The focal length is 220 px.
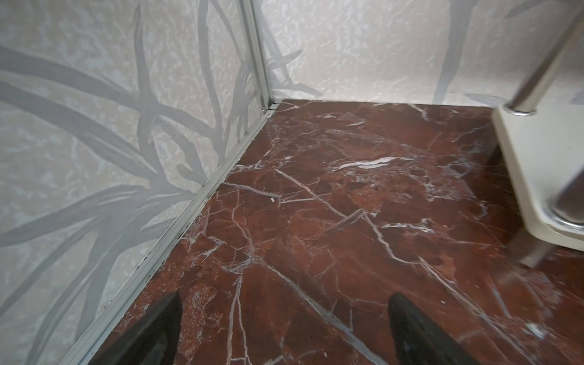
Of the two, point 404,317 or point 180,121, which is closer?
point 404,317

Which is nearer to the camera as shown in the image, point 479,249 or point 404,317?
point 404,317

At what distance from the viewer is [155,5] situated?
0.992 feet

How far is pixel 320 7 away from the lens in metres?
0.43

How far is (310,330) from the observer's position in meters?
0.21

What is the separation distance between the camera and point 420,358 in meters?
0.08

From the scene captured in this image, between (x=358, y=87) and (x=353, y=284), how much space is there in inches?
16.27

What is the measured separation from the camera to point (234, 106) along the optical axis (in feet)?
1.62

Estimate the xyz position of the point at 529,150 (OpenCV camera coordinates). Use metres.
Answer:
(0.243, -0.031, 0.231)

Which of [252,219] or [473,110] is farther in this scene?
[473,110]

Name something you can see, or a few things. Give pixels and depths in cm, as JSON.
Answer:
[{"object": "red marble tabletop", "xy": [314, 189], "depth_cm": 32.5}]

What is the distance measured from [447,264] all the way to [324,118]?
1.035 ft

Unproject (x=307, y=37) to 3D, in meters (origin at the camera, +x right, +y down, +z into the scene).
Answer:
(0.033, -0.289, 0.470)

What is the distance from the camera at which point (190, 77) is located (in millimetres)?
374

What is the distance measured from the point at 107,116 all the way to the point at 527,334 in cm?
47.3

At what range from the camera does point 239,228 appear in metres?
0.30

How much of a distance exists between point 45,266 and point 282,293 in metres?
0.26

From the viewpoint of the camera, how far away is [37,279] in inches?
9.08
